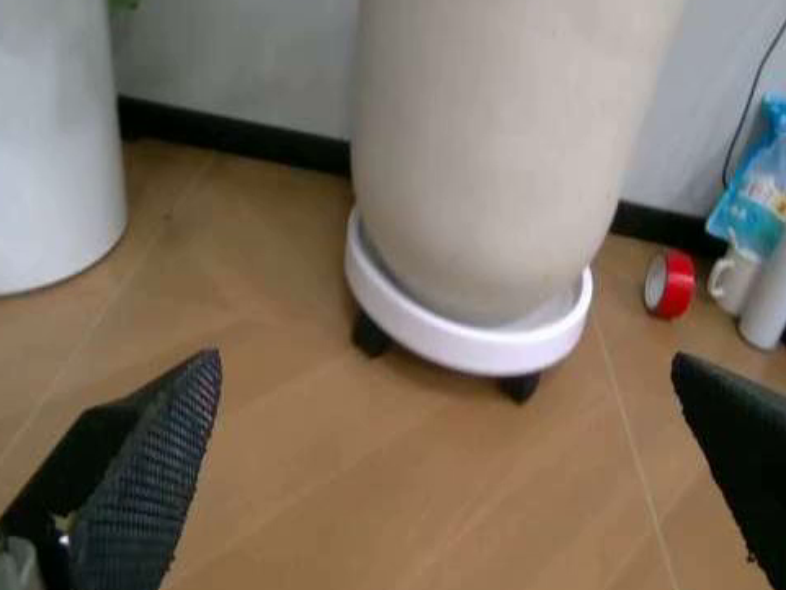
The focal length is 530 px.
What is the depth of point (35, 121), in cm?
68.7
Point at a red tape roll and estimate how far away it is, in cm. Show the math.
Pixel: (669, 286)
Edge pixels: (644, 284), (693, 284)
Size in the image = 693 - 644 = 49 px
Actual size: about 8.6 cm
Distance from the camera = focal length * actual size / size in the image = 530 * 8.6 / 49 = 93.0 cm
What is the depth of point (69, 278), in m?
0.816
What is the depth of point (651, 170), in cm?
115.9
